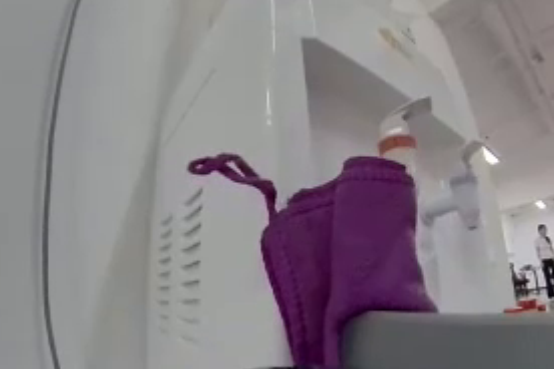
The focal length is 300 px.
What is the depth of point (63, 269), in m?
0.293
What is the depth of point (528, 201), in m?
5.391
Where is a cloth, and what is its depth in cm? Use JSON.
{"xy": [340, 257], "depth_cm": 10.3}
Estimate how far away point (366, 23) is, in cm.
24.6
